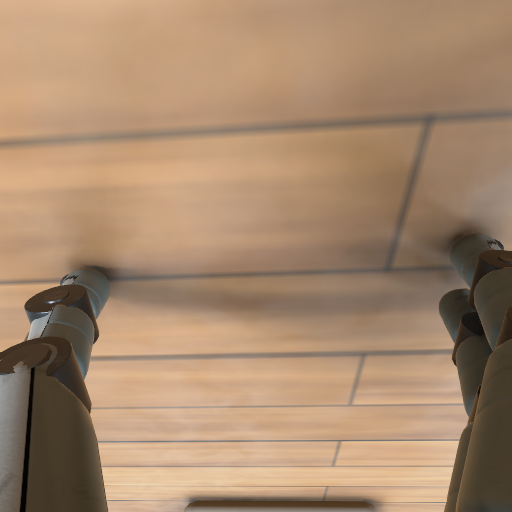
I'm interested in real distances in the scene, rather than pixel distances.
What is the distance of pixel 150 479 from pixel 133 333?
0.248 metres

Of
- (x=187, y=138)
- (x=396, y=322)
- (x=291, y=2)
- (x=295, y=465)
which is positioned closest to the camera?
(x=291, y=2)

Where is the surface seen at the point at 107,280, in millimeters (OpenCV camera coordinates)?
(-61, 10, 132)

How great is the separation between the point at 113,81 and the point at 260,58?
4.0 cm

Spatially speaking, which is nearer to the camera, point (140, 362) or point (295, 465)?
point (140, 362)

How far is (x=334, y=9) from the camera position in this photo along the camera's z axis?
0.076m

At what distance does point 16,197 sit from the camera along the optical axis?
111mm

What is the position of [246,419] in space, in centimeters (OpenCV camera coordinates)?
(-0.7, 11.5, 22.6)

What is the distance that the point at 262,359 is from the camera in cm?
17.5

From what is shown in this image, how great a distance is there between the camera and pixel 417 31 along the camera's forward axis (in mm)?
79

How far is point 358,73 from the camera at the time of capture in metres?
0.085

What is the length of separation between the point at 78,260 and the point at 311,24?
0.379 ft

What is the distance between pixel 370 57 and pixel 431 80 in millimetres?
18

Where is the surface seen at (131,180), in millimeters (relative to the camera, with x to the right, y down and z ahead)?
(-41, -25, 106)

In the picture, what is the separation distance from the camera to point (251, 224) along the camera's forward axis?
0.117 meters

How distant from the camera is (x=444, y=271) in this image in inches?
5.14

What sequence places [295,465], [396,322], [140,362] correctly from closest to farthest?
1. [396,322]
2. [140,362]
3. [295,465]

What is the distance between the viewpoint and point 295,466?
0.288 metres

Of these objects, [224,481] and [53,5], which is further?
[224,481]

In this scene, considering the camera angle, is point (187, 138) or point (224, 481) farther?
point (224, 481)

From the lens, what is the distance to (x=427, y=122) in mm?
93

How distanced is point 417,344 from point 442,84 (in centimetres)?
12.4

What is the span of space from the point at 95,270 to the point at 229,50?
9.5 cm
